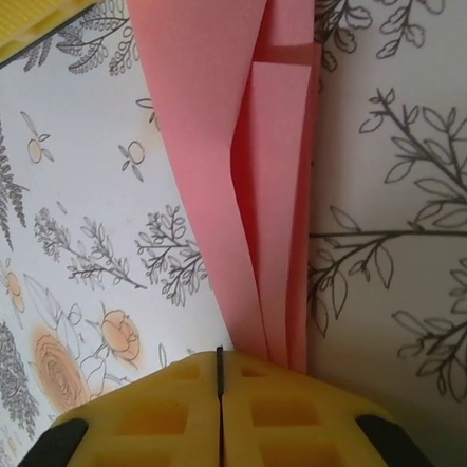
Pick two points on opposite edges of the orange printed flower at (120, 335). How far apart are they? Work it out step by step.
Actual size ≈ 1.6 cm
Endpoints: (108, 312), (133, 360)
Size in pixels = √((133 − 108)² + (360 − 312)²) = 54 px
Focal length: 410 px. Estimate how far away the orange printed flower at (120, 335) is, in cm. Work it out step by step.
Depth = focal length × actual size ÷ size in pixels = 410 × 1.6 ÷ 54 = 12.1 cm
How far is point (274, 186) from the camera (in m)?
0.074
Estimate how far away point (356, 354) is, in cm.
7.3
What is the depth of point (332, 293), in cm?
7.4
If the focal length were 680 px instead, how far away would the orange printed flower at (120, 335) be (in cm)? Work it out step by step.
Depth = focal length × actual size ÷ size in pixels = 680 × 1.6 ÷ 54 = 20.1 cm
